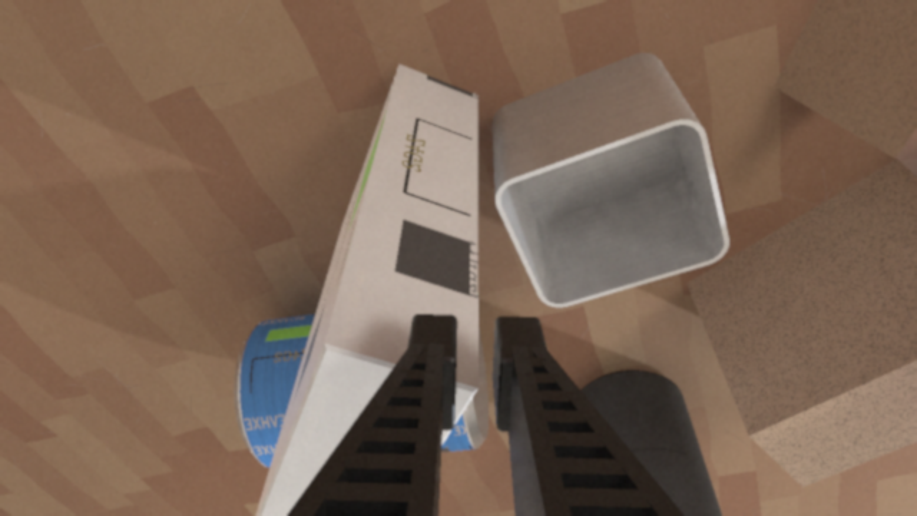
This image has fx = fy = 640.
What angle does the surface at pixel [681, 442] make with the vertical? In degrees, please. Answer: 0
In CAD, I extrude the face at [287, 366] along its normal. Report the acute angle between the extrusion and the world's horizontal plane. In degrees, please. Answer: 25
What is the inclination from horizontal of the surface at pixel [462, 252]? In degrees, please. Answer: 90
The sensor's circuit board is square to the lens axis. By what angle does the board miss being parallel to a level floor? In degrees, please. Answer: 37
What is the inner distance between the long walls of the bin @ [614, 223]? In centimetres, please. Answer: 6.0
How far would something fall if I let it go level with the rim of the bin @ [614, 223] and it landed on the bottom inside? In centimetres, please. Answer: 5.9
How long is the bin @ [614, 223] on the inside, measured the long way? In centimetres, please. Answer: 6.9
